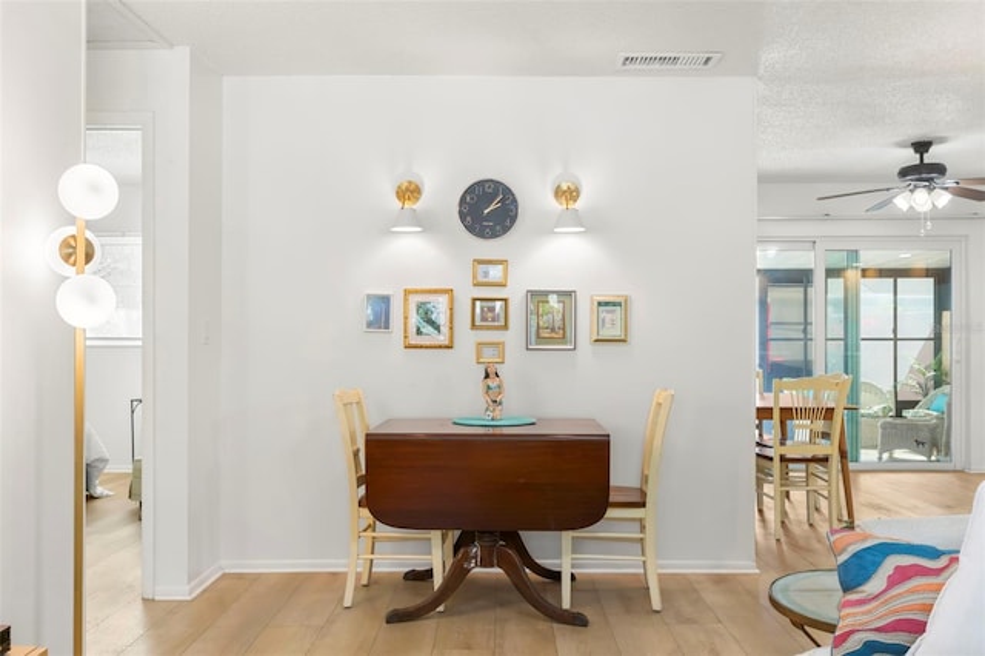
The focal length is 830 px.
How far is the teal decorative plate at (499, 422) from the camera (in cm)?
342.8
